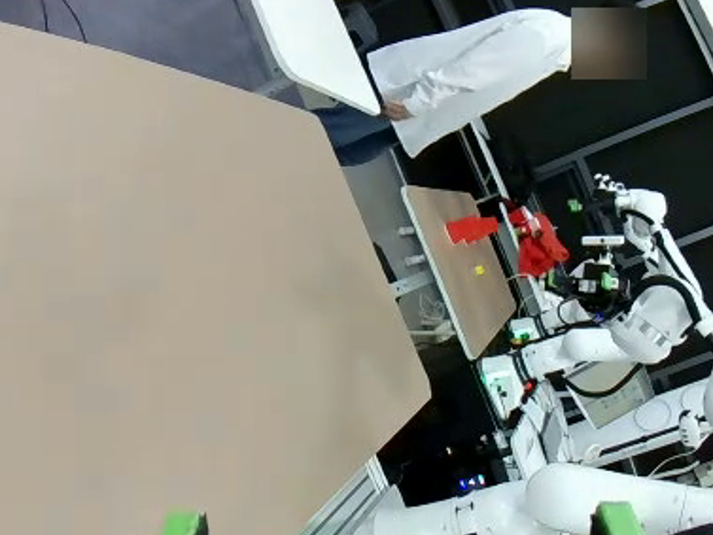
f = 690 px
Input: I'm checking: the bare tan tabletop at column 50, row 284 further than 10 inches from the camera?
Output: Yes
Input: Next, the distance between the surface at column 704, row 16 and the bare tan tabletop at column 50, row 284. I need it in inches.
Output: Roughly 151.0 inches
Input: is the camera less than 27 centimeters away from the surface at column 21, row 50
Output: No
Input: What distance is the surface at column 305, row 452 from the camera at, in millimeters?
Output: Roughly 788 millimeters
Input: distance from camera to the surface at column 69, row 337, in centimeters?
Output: Roughly 53.4 centimeters
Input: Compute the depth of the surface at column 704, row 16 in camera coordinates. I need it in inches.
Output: Roughly 131.5 inches
